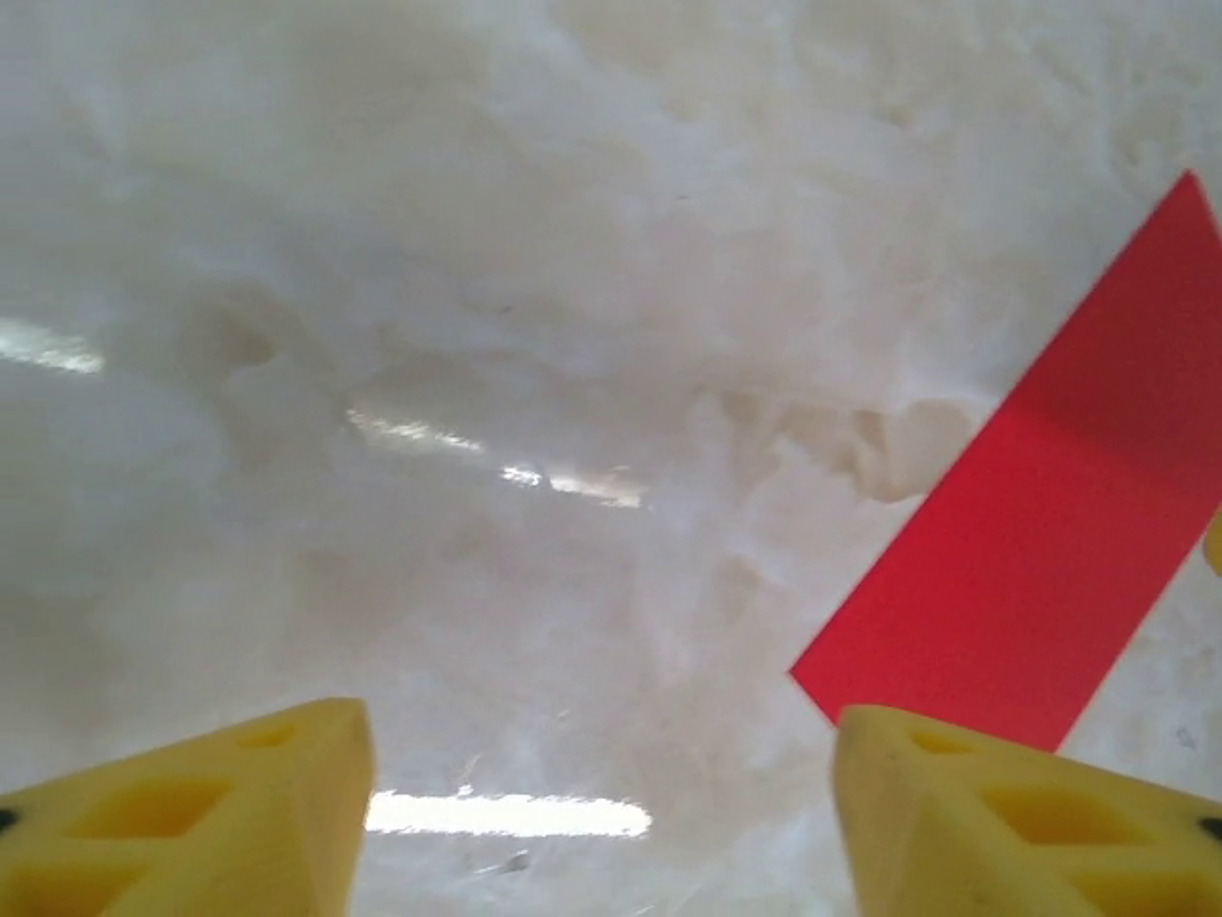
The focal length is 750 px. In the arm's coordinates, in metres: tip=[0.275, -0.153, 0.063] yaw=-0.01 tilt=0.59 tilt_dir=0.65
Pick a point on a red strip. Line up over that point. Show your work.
Red strip: at (1007, 597)
Spot straight below the gripper: (474, 623)
Error right in the image: about 0.146 m
Error up in the image: about -0.012 m, ignoring height (the point only appears above the landing spot because of the viewpoint)
Image right, in the arm's axes = (cos(yaw), sin(yaw)) = (cos(-0.01), sin(-0.01)) = (1.000, -0.010)
Image up, in the arm's axes = (-sin(yaw), cos(yaw)) = (0.010, 1.000)
Move = error right * image right + error up * image up = 0.146 * (1.000, -0.010) + (-0.012) * (0.010, 1.000) = (0.146, -0.013) m
New position = tip + move = (0.275, -0.153) + (0.146, -0.013) = (0.421, -0.166) m
Length of the move = sqrt(0.146^2 + (-0.013)^2) = 0.147 m
Lined up already (within 0.02 m)? 0.147 >= 0.02, so no
